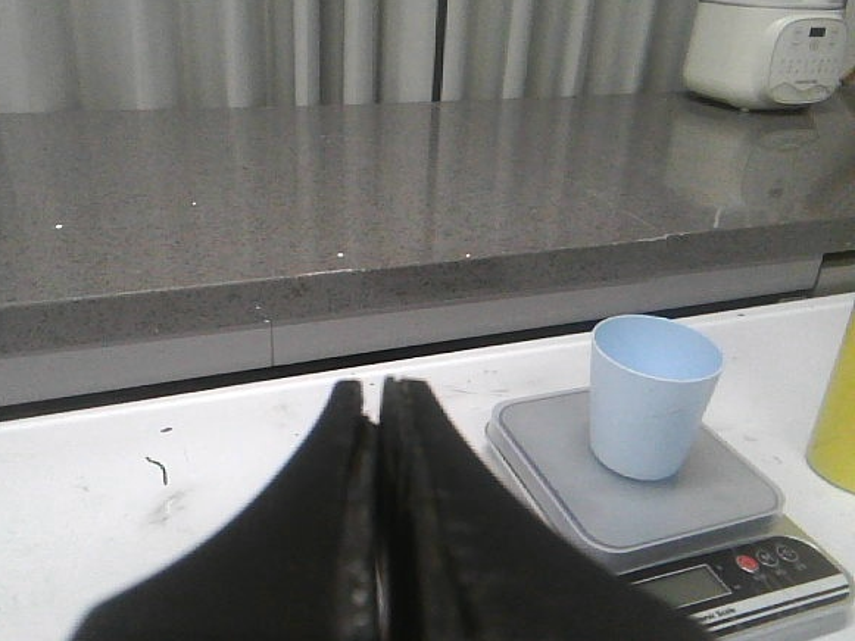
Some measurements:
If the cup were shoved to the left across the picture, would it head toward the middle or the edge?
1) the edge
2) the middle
2
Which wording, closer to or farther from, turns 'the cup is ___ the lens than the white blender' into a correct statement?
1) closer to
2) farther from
1
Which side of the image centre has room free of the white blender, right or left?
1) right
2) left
2
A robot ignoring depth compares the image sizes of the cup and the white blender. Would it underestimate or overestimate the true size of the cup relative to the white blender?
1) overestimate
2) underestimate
1
